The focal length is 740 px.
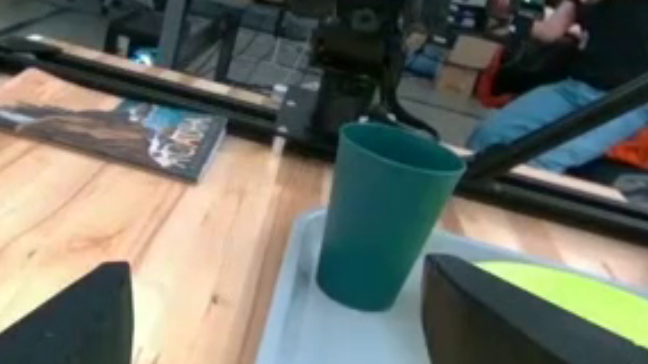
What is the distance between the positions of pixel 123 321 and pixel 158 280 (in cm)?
36.9

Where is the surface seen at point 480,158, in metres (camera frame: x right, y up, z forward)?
(0.150, 0.024, 0.758)

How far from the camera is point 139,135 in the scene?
0.661 metres

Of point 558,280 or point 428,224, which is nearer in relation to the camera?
point 428,224

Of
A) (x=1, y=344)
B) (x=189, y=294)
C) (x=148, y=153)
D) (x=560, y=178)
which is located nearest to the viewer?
(x=1, y=344)

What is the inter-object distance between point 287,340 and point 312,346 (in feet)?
0.050

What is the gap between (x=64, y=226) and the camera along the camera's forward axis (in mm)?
476

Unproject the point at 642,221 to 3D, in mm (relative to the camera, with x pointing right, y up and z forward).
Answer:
(314, -39, 797)

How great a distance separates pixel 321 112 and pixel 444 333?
65.4 cm

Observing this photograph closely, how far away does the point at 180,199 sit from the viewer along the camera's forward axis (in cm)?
57.2

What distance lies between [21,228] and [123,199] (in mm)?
97

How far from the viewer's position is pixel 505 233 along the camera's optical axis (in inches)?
27.78

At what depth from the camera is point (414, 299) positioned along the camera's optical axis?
0.529 meters

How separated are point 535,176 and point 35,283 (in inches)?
23.69

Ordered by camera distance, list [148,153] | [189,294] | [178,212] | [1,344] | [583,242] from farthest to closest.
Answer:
[583,242] → [148,153] → [178,212] → [189,294] → [1,344]

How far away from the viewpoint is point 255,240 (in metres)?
0.542

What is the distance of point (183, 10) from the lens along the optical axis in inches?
80.49

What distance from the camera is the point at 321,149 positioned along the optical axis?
29.55 inches

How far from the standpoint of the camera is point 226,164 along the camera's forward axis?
2.194ft

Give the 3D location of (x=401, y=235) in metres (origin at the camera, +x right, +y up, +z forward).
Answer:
(0.044, -0.032, 0.461)

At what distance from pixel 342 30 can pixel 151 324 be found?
1.274 feet

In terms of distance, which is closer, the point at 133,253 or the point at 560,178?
the point at 133,253

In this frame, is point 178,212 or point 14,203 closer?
point 14,203
